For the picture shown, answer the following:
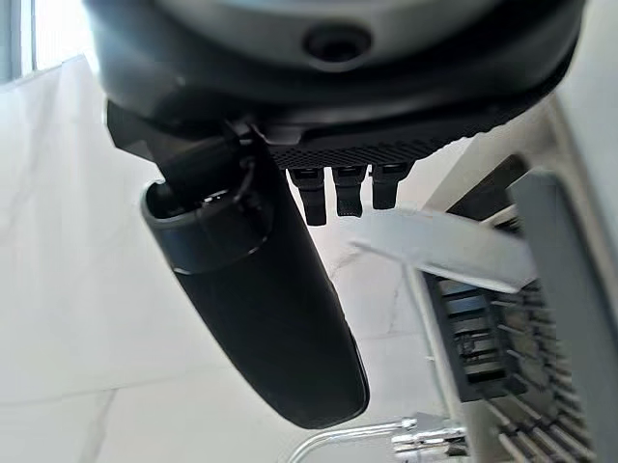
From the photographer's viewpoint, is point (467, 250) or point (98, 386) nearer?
point (467, 250)

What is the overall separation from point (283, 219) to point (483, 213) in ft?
0.591

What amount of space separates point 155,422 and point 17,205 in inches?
24.82

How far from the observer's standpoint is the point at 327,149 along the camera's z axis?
0.216 feet

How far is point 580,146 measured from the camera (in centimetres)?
9.9

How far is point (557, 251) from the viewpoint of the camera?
0.385ft

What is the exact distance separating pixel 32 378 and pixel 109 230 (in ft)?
1.243

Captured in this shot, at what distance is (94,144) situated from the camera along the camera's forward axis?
698 millimetres

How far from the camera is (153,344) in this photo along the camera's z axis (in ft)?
1.977

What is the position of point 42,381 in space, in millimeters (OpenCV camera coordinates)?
(-593, 314, 643)

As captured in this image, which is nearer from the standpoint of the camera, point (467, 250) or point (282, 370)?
point (282, 370)

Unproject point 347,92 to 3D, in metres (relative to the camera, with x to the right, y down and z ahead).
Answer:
(0.007, -0.026, 0.051)

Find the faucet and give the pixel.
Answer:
(417,441)

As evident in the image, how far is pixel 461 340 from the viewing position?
1.234ft

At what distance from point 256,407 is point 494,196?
0.549 metres

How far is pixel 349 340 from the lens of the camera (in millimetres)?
86

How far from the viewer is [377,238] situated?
22.9 centimetres

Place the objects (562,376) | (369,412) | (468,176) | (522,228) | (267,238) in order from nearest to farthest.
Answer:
(267,238) → (522,228) → (468,176) → (562,376) → (369,412)
